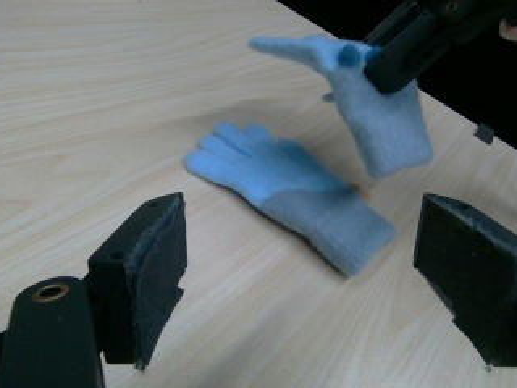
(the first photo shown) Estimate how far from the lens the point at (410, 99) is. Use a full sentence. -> The depth at the point at (410, 99) is 18.9 centimeters.
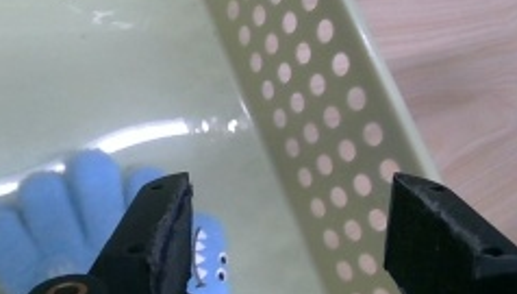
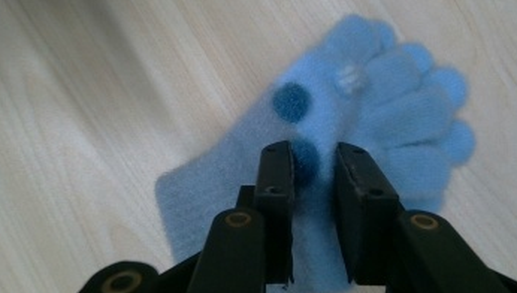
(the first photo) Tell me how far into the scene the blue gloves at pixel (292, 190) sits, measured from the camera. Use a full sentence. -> The depth of the blue gloves at pixel (292, 190) is 21.1 centimeters.
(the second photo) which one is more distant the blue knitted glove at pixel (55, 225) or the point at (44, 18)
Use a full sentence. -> Of the blue knitted glove at pixel (55, 225) and the point at (44, 18), the more remote from the camera is the point at (44, 18).
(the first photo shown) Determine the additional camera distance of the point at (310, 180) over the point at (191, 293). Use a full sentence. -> The depth of the point at (310, 180) minus the depth of the point at (191, 293) comes out to 6.7 centimeters.
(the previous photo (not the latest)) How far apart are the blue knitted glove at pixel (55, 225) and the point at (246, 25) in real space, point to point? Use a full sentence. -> Taking depth into account, the blue knitted glove at pixel (55, 225) and the point at (246, 25) are 12.6 centimeters apart.
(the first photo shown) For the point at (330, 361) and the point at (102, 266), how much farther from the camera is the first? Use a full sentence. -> The depth of the point at (330, 361) minus the depth of the point at (102, 266) comes out to 9.0 centimeters.
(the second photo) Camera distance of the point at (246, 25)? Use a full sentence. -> The estimated depth of the point at (246, 25) from the camera is 22.9 centimeters.
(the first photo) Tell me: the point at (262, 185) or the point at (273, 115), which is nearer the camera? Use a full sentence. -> Of the point at (262, 185) and the point at (273, 115), the shallower in depth is the point at (262, 185).
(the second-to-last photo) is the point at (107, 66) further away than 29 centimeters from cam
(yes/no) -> no
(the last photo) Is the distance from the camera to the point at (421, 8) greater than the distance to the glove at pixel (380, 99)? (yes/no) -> yes
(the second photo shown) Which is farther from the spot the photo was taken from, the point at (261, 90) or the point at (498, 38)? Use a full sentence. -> Of the pair the point at (261, 90) and the point at (498, 38), the one farther out is the point at (498, 38).
